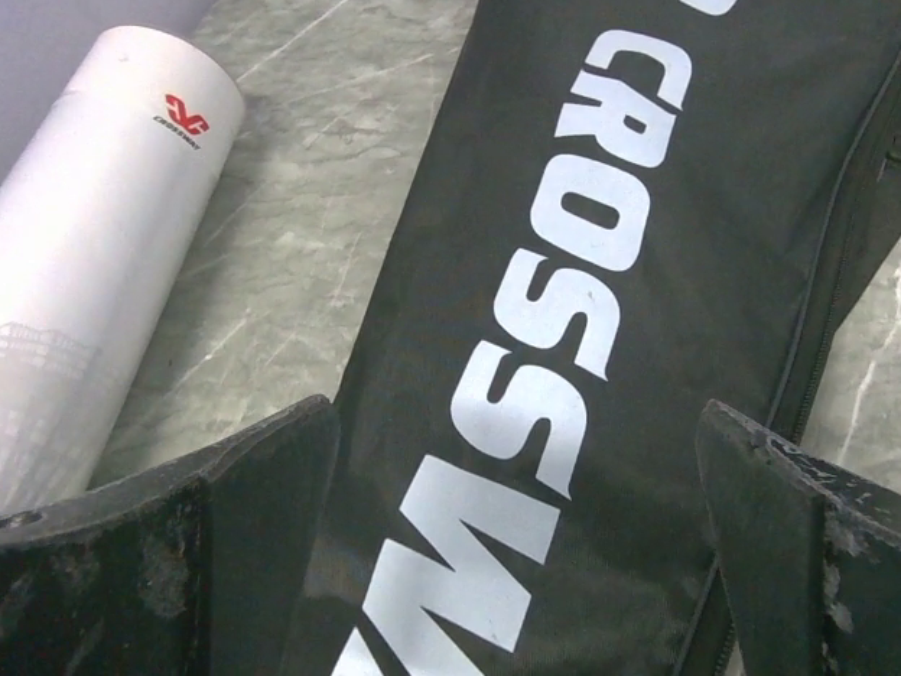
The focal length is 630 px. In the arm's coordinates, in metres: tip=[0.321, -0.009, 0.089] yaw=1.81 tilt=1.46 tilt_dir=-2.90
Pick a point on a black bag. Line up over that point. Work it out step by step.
Black bag: pixel (680, 162)
Spot straight below the gripper: (530, 485)
Error right in the picture ≈ 0.060 m
Error up in the picture ≈ 0.131 m
Picture right, in the arm's axes = (cos(yaw), sin(yaw)) = (cos(1.81), sin(1.81)) = (-0.237, 0.972)
Picture up, in the arm's axes = (-sin(yaw), cos(yaw)) = (-0.972, -0.237)
Move = error right × picture right + error up × picture up = 0.060 × (-0.237, 0.972) + 0.131 × (-0.972, -0.237) = (-0.142, 0.027) m
Target = tip + move = (0.321, -0.009) + (-0.142, 0.027) = (0.179, 0.018) m
Length of the move = √((-0.142)² + 0.027²) = 0.145 m
Lined up before moving (within 0.02 m)? 0.145 ≥ 0.02, so no
